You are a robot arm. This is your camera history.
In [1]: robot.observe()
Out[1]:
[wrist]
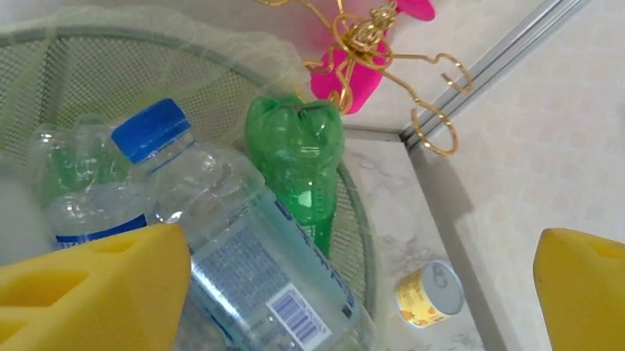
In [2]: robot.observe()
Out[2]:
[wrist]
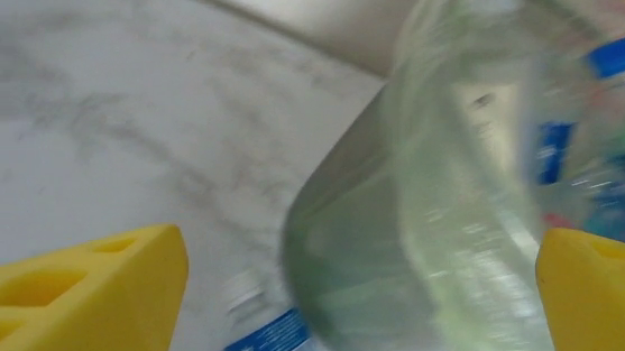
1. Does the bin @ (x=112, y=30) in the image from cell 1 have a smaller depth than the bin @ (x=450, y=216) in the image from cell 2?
Nope.
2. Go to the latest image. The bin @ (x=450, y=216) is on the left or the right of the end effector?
right
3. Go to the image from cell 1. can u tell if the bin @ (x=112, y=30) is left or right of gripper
left
